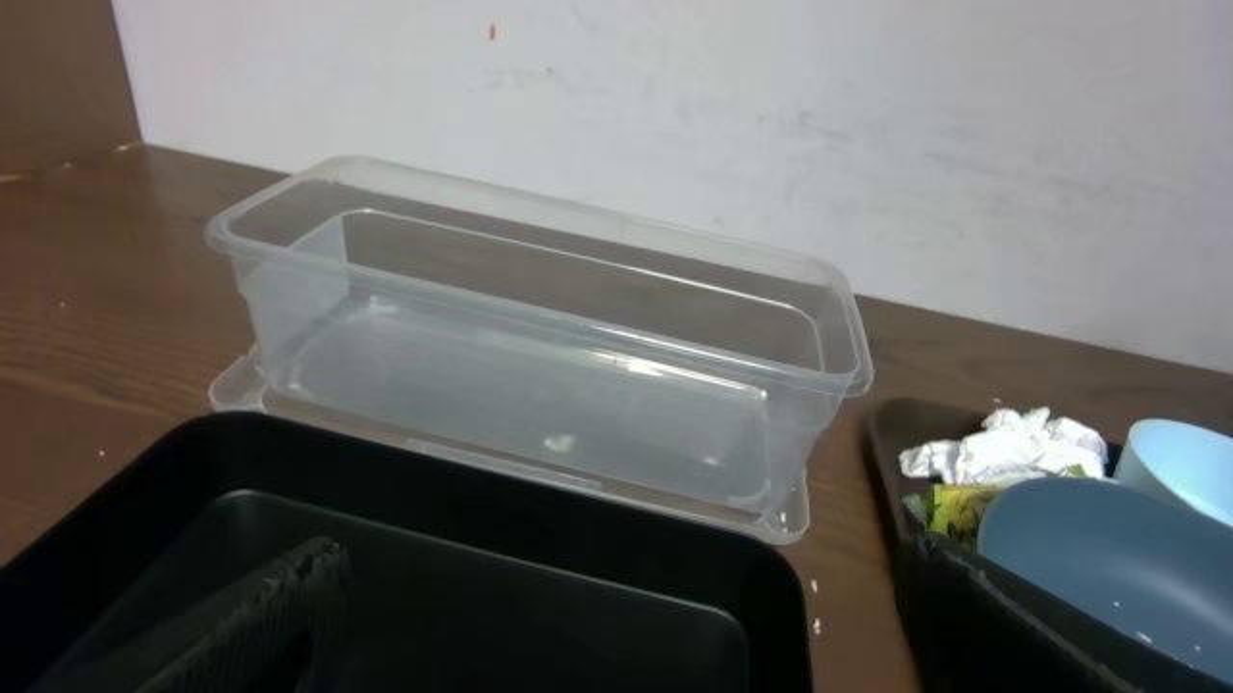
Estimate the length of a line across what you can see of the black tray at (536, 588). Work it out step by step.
True size ≈ 26.8 cm
Opposite edges: (26, 552), (775, 552)
Size in the image = 775 - 26 = 749 px
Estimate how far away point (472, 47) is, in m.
0.542
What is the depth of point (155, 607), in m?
0.238
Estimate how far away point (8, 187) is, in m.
0.509
